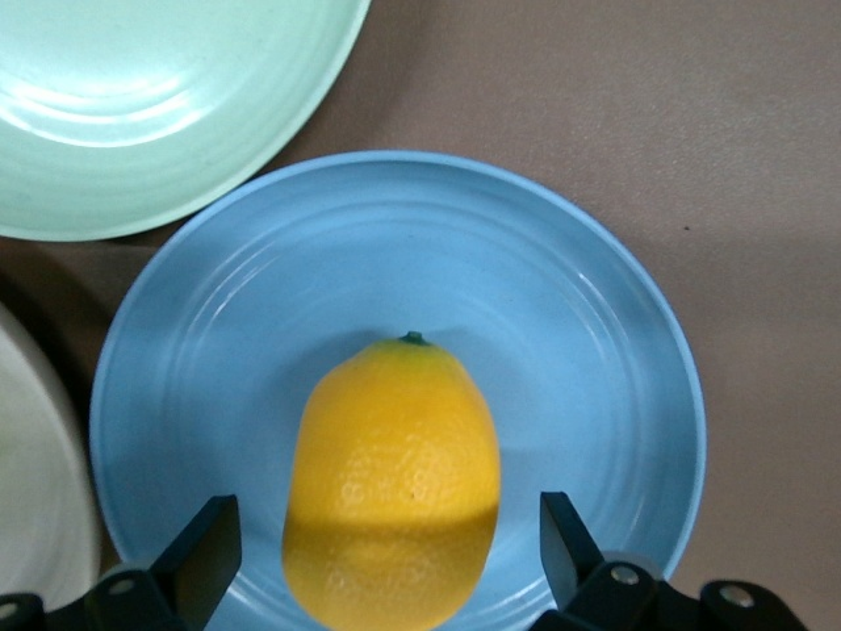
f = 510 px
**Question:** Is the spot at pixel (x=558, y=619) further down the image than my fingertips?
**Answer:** Yes.

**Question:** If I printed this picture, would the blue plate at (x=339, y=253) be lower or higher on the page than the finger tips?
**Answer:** Higher.

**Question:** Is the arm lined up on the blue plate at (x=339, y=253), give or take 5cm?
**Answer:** No.

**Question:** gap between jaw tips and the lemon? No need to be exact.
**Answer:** 4cm.

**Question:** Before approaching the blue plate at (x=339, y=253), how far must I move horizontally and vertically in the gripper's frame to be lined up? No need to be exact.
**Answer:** Left: 2cm and up: 8cm.

